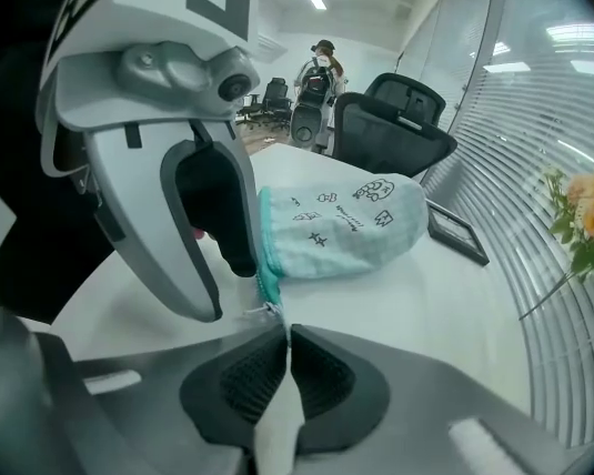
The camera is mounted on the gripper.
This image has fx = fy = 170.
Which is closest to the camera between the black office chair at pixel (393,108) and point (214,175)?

point (214,175)

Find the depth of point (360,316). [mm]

136 millimeters

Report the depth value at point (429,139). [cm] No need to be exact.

51 centimeters

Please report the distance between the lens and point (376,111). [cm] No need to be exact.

51 centimeters

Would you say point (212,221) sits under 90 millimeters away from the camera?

no

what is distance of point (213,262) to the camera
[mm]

146 millimeters

